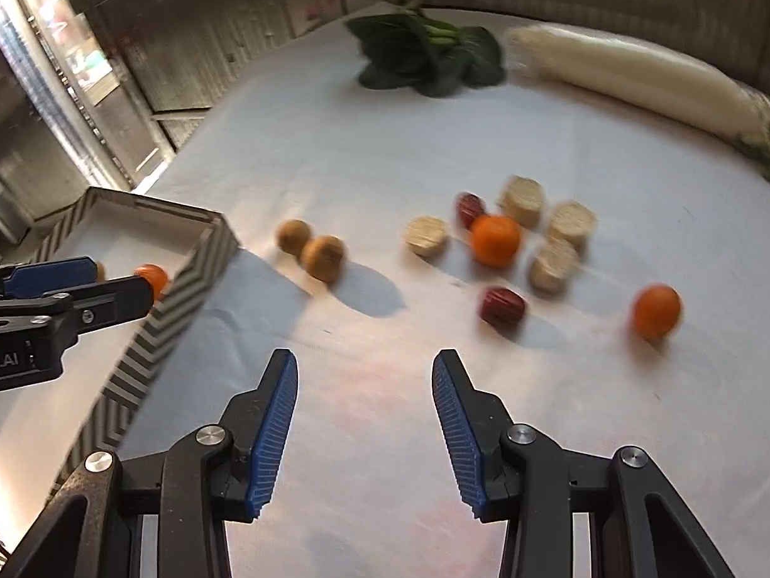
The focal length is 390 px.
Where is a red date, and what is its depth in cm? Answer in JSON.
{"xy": [503, 309], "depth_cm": 19.8}
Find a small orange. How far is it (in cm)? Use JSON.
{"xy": [496, 238], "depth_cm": 21.7}
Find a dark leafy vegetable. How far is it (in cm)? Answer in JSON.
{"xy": [409, 47], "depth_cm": 36.8}
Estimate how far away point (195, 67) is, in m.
0.815
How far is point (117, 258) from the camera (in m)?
0.313
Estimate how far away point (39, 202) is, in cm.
171.7
